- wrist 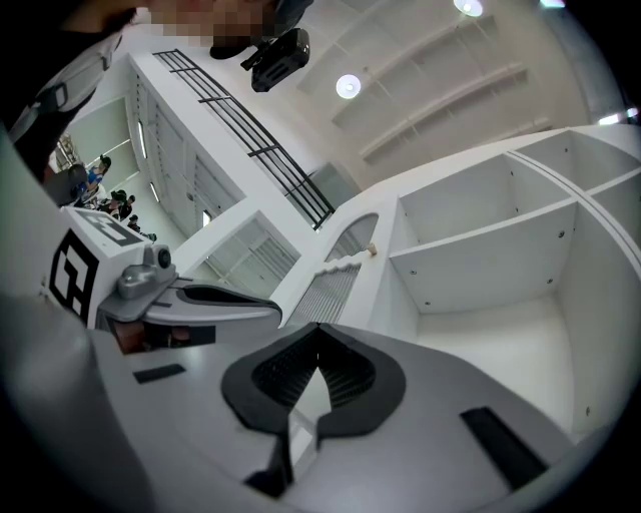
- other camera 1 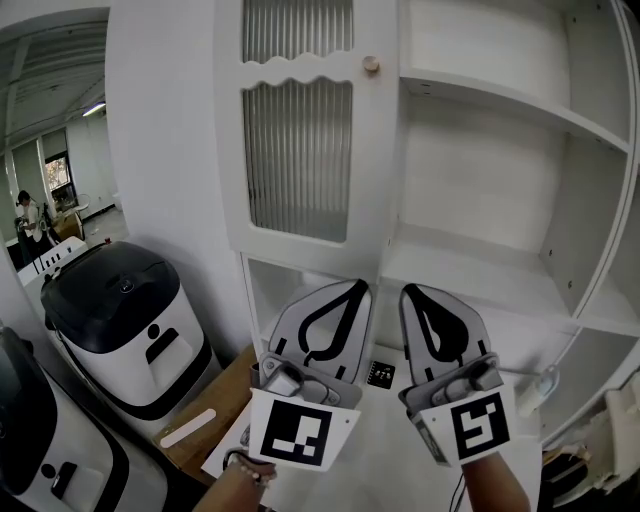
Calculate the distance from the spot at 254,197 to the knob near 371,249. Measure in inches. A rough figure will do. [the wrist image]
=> 68
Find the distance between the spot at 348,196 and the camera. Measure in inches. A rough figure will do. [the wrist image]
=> 150
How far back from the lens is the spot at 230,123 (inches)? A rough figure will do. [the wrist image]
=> 73
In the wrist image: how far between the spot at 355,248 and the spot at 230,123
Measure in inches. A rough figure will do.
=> 118
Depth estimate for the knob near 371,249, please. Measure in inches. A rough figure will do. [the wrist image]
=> 13
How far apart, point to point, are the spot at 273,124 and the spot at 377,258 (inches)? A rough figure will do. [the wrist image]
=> 150
